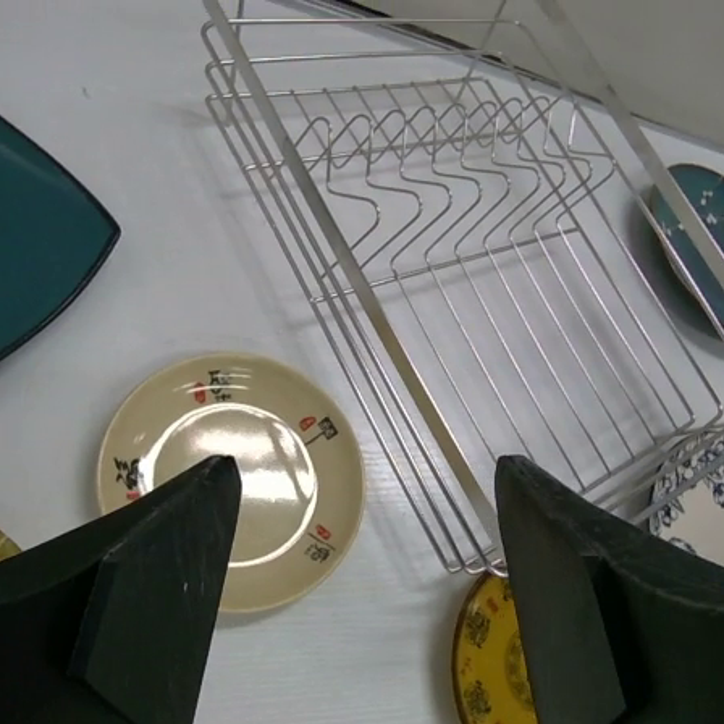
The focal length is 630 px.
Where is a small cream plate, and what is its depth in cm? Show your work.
Position in the image: (239, 404)
Edge pixels: (136, 390), (341, 557)
Apparent size = √((341 − 136)² + (557 − 390)²) = 264 px
True size ≈ 15.3 cm
Distance = focal length × true size / apparent size = 630 × 15.3 / 264 = 36.5 cm
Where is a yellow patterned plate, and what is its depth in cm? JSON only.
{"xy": [490, 679], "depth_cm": 38.7}
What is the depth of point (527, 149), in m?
0.56
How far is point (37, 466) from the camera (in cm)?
33.2
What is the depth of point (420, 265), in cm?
50.3
